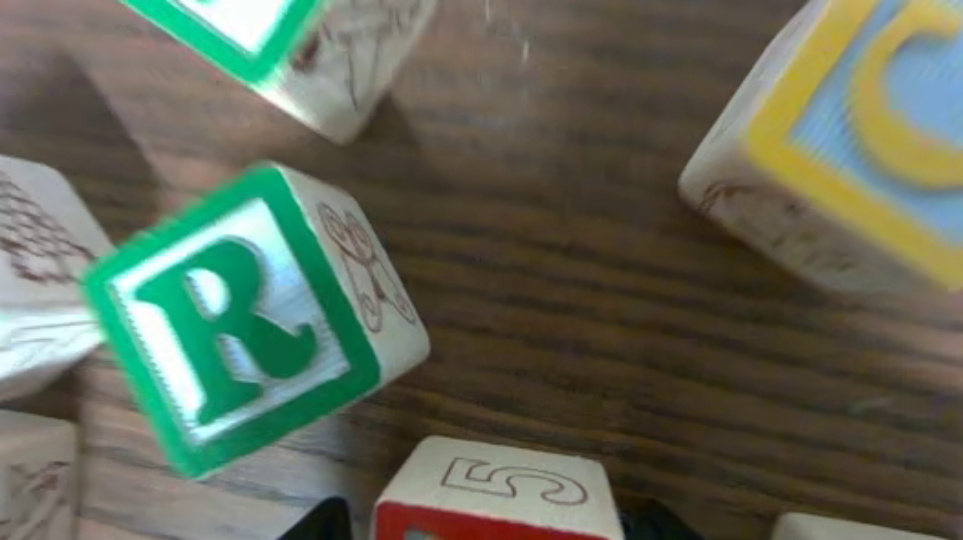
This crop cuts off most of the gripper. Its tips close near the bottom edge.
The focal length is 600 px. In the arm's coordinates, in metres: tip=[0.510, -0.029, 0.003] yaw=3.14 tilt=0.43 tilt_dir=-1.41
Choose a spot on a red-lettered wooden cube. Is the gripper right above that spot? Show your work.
Red-lettered wooden cube: pixel (498, 529)
Where the gripper would land: (477, 533)
Offset right in the picture ≈ 0.005 m
Offset up in the picture ≈ 0.010 m
Picture right, in the arm's axes = (cos(yaw), sin(yaw)) = (cos(3.14), sin(3.14)) = (-1.000, 0.002)
Picture up, in the arm's axes = (-sin(yaw), cos(yaw)) = (-0.002, -1.000)
Move = offset right × picture right + offset up × picture up = 0.005 × (-1.000, 0.002) + 0.010 × (-0.002, -1.000) = (-0.005, -0.010) m
New position = tip + move = (0.510, -0.029) + (-0.005, -0.010) = (0.505, -0.039) m
Distance to move = √((-0.005)² + (-0.010)²) = 0.011 m
Lined up (within 0.02 m)? 0.011 < 0.02, so yes
